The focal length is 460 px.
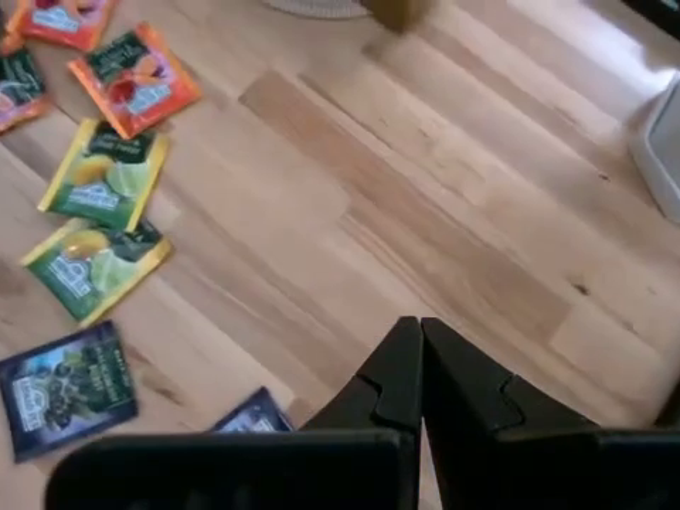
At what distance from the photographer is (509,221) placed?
1.065 ft

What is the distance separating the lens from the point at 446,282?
0.316m

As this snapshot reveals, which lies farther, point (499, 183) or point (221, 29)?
point (221, 29)

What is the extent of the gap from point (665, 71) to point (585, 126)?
3.54 inches

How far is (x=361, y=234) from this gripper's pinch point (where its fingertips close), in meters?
0.220

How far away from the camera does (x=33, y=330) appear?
31.5 centimetres

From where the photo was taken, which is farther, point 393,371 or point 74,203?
point 74,203

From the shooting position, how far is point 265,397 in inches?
11.84

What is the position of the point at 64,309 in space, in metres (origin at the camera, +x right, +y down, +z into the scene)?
(-0.180, 0.036, 0.317)

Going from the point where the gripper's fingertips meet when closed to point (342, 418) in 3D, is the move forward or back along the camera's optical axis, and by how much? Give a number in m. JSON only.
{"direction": "back", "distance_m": 0.047}

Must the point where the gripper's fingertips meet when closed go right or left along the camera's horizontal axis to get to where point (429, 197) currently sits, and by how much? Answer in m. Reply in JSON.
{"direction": "right", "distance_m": 0.045}

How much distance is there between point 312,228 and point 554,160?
0.622ft

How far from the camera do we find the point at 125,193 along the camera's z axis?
32.9cm

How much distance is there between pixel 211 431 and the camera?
0.298 m

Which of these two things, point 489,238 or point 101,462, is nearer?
point 101,462

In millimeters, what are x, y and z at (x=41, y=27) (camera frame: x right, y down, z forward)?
(-222, -170, 363)

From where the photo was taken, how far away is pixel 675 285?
31.1 cm

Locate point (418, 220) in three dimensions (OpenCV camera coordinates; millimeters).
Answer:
(57, -25, 327)

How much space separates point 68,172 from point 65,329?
0.357 ft

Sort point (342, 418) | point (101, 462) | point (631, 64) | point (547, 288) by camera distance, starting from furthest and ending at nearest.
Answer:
1. point (631, 64)
2. point (547, 288)
3. point (342, 418)
4. point (101, 462)

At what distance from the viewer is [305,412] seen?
0.299 m

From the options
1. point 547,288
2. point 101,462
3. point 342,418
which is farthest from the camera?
point 547,288

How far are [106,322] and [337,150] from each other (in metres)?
0.195

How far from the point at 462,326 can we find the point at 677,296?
0.528 feet

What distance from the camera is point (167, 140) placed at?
0.343 meters

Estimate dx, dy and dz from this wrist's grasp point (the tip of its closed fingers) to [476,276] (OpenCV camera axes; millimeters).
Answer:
(76, -3, 209)

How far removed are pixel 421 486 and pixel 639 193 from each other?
26.5cm
